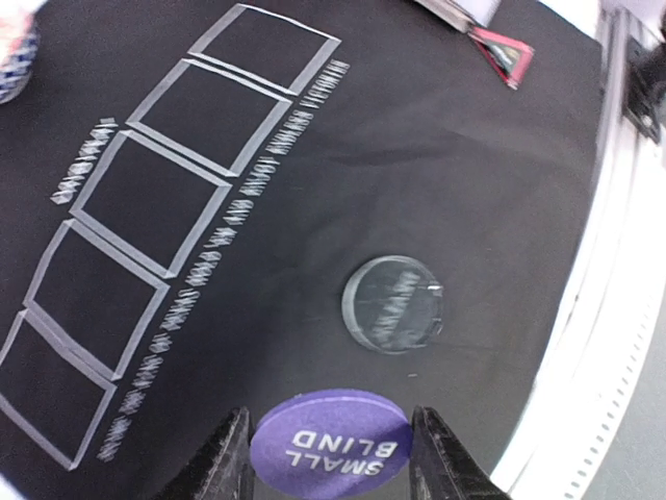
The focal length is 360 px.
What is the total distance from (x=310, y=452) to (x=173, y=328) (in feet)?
0.486

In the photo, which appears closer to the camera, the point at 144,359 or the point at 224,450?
the point at 224,450

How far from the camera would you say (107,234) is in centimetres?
20.8

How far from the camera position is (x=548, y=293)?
9.11 inches

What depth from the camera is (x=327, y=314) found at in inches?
8.39

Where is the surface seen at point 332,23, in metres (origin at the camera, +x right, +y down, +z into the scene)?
(0.002, -0.190, 0.264)

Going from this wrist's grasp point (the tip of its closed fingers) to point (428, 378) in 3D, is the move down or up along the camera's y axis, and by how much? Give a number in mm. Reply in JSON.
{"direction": "down", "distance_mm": 33}

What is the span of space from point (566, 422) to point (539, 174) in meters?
0.200

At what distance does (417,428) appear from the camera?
0.261ft

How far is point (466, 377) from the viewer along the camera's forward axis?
212 millimetres

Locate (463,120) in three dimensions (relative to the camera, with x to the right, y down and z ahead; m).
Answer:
(0.105, -0.098, 0.254)

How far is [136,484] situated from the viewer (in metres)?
0.172

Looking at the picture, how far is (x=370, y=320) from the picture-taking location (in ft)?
0.697

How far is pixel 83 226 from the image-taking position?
0.207 m

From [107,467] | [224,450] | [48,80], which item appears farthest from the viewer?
[48,80]

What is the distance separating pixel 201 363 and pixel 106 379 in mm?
69

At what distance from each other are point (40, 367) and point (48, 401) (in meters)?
0.025

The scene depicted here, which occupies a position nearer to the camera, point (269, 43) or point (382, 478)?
point (382, 478)

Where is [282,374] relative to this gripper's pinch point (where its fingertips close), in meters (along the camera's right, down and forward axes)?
(-0.029, 0.025, 0.108)

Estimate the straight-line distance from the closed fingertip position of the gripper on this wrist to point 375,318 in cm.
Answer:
12.3

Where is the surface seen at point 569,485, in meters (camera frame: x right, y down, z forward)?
(0.197, 0.197, 0.199)

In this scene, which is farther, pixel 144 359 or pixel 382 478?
pixel 144 359

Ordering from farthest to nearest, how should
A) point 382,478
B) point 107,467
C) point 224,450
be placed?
point 107,467, point 382,478, point 224,450

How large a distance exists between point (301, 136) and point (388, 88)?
0.082 meters

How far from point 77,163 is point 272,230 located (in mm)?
162

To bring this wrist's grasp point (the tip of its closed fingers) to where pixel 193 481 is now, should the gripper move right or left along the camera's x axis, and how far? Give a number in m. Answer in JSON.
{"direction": "left", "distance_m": 0.028}

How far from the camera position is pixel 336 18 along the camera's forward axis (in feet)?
0.872
